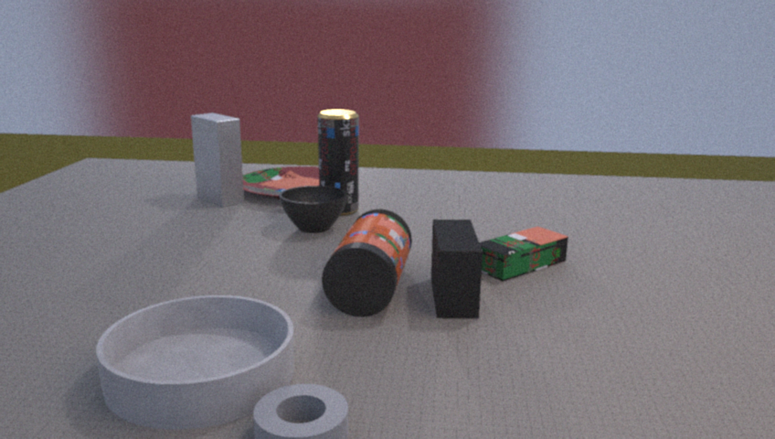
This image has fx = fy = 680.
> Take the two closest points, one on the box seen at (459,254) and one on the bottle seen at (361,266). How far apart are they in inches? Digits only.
0.9
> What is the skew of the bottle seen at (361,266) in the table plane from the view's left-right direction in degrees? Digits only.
81
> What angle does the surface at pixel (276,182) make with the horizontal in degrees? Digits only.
1
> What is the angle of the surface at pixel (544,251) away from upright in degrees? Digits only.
0
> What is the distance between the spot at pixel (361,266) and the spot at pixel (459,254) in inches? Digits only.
3.4
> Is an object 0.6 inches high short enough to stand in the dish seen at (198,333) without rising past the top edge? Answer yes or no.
yes
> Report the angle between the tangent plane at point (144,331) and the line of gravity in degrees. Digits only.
1
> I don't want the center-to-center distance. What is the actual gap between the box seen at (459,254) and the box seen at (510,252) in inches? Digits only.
1.0
